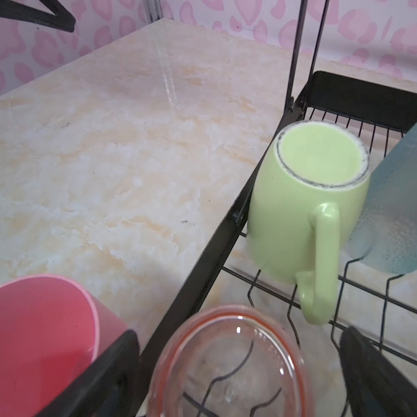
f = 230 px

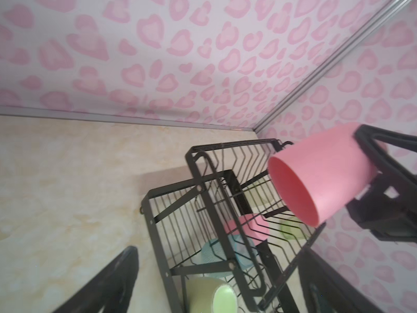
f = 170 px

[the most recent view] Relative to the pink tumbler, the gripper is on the left.
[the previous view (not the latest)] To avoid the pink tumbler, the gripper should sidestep right.
